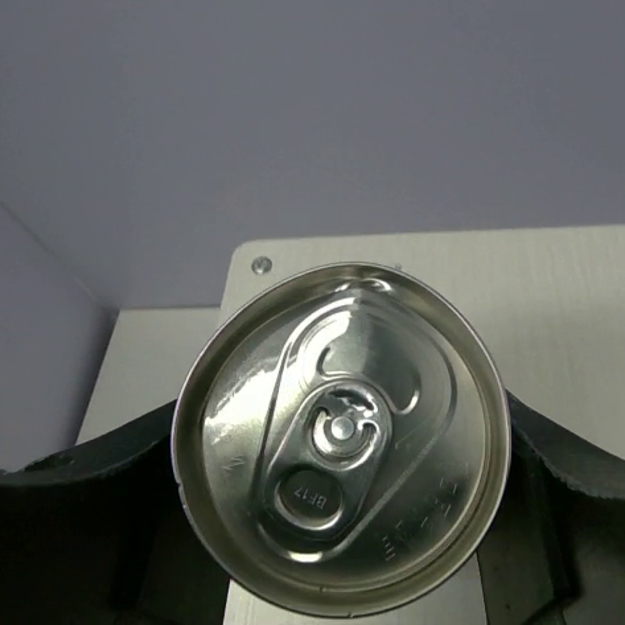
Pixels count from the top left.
Operator: Ignore everything else; how wide is the can at pixel (341,440)? I need it in cm. Tell me briefly.
Robot: Probably around 5.5 centimeters.
Operator: Please report the distance between the lens and the can at pixel (341,440). I need it in cm. Tell me briefly.
Robot: Roughly 8.3 centimeters.
